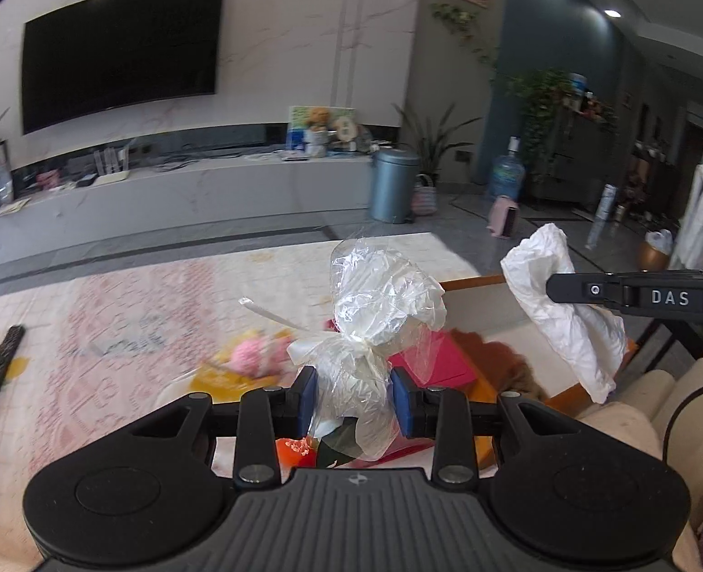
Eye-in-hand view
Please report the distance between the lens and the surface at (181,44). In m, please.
1.24

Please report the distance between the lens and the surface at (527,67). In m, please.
2.07

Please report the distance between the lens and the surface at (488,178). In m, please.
2.61

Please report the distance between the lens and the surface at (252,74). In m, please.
1.57

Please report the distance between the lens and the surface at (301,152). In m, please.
1.87

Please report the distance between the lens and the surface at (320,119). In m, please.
1.82

